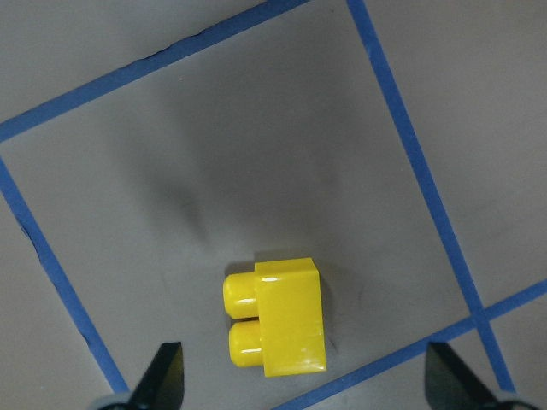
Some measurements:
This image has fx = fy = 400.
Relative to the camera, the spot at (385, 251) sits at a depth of 26 centimeters.
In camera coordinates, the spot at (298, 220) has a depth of 25 centimeters.
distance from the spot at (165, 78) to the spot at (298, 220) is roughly 12 centimeters
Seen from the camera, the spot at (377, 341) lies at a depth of 27 centimeters.
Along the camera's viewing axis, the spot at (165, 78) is 24 centimeters out.
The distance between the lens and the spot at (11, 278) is 25 centimeters.
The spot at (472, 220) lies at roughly 26 centimeters from the camera.
